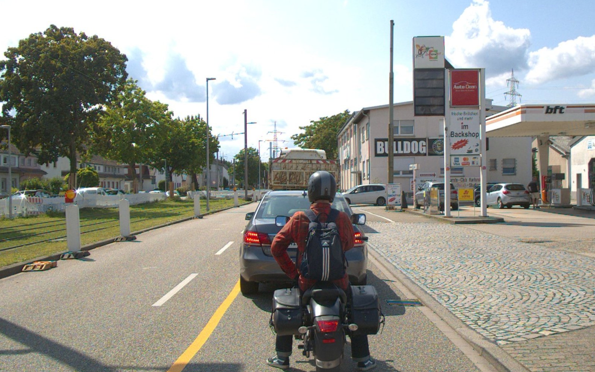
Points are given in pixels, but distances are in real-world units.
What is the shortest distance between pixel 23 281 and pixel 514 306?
8337 millimetres

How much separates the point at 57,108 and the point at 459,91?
25.3 meters

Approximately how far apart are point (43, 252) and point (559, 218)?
1991cm

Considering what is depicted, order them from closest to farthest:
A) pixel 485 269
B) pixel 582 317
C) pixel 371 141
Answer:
1. pixel 582 317
2. pixel 485 269
3. pixel 371 141

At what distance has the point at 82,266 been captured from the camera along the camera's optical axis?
12787 mm

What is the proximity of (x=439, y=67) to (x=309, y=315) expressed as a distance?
22.4 metres

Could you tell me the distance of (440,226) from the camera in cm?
2145

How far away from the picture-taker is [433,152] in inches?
1954

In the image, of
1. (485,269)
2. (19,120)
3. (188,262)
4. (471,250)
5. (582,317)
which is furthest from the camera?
(19,120)

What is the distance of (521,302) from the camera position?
779 cm

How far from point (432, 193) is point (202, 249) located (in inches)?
750

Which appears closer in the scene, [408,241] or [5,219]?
[408,241]

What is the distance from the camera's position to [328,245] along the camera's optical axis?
15.0ft

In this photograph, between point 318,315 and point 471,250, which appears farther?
point 471,250

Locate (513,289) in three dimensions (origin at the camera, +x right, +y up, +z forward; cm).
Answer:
(317, -145, 880)

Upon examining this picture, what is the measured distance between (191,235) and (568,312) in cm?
1389

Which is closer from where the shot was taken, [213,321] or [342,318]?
[342,318]

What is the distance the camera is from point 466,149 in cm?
2553

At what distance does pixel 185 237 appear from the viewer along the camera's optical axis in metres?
18.9

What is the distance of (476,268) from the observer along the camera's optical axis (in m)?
10.8

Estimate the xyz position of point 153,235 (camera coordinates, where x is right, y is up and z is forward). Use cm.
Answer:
(-476, -157, 2015)

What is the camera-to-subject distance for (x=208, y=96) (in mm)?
41883

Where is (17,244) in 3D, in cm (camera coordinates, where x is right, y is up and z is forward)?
(-818, -164, 1799)
